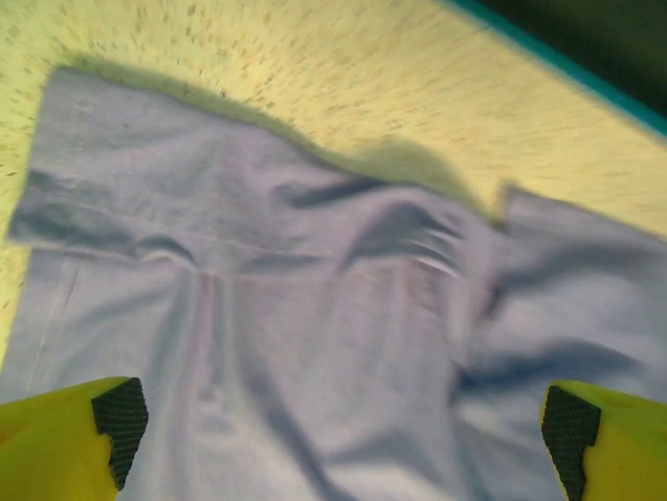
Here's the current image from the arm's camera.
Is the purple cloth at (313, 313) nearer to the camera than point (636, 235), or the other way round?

Should be the purple cloth at (313, 313).

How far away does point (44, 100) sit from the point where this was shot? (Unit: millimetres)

The camera is 205 millimetres from point (44, 100).

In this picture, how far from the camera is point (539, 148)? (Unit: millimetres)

276 millimetres.

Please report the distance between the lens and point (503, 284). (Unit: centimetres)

Roughly 27.0 centimetres.

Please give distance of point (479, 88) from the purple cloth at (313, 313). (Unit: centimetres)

~18.0 centimetres

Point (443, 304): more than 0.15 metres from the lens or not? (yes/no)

yes

